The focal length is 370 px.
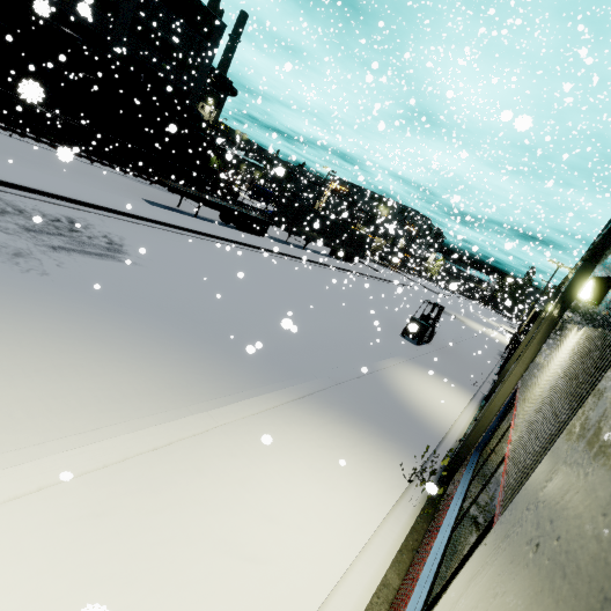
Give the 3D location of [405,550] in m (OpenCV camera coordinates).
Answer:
(1.41, 3.45, 5.42)

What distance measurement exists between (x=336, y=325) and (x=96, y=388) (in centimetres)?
1062

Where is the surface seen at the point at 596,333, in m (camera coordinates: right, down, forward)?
(2.19, 0.21, 2.83)

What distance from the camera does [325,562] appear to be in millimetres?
4424

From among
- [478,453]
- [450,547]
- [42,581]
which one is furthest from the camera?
[478,453]

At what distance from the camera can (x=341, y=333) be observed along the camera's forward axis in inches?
573

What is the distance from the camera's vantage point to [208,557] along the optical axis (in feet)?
12.5

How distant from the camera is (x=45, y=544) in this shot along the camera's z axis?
323cm

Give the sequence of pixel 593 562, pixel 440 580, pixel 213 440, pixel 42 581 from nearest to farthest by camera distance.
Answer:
pixel 593 562 → pixel 42 581 → pixel 440 580 → pixel 213 440

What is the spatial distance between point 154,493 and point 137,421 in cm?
138

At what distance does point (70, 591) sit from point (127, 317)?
5.65 m

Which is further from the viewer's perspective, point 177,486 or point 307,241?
point 307,241

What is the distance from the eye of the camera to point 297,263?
25.6m

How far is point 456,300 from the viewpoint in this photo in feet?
259

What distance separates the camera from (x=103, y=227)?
12.8 m

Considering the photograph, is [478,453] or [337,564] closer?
[337,564]

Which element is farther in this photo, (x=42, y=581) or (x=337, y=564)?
(x=337, y=564)

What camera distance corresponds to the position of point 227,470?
195 inches

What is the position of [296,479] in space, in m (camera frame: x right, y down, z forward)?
(-0.13, 2.50, 5.45)

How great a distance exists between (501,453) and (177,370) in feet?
17.7

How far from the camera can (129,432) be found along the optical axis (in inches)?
198

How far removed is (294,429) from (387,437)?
2421 mm

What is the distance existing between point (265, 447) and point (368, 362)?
287 inches
